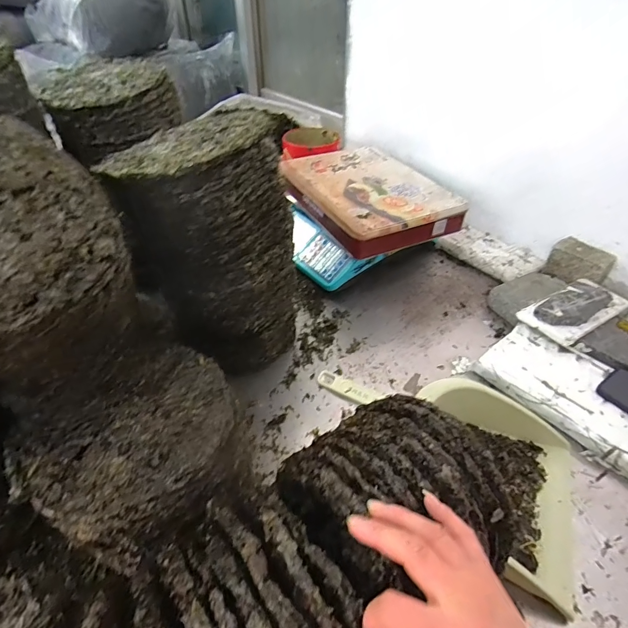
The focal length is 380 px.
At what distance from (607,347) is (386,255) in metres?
0.442

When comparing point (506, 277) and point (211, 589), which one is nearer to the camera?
point (211, 589)

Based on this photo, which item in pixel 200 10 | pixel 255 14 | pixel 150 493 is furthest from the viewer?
pixel 200 10

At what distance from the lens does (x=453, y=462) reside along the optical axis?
34.1cm

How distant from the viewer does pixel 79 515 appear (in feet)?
1.032

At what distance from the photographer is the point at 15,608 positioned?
1.326ft

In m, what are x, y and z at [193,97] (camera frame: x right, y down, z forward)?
(-0.505, -0.907, 1.592)

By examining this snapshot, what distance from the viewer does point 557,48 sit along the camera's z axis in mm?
757

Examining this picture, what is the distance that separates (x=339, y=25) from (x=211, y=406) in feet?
4.757

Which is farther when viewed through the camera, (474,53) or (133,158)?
(474,53)

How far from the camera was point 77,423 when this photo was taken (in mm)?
379

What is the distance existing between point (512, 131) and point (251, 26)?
3.925 ft

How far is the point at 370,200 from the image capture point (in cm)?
81.5

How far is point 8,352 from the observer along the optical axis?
302 mm

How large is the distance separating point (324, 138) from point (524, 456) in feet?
3.308

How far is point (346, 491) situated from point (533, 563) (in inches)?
12.07

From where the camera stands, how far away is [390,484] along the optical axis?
32.1 cm

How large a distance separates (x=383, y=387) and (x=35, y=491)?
480 mm

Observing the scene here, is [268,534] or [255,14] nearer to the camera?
[268,534]

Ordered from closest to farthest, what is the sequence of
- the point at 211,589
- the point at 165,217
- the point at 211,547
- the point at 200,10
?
the point at 211,589
the point at 211,547
the point at 165,217
the point at 200,10

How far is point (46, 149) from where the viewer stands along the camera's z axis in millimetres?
337

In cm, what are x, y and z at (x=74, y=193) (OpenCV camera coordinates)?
(-20.6, -10.4, 32.9)

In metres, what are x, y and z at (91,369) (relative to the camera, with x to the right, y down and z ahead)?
(-0.250, 0.062, 0.427)
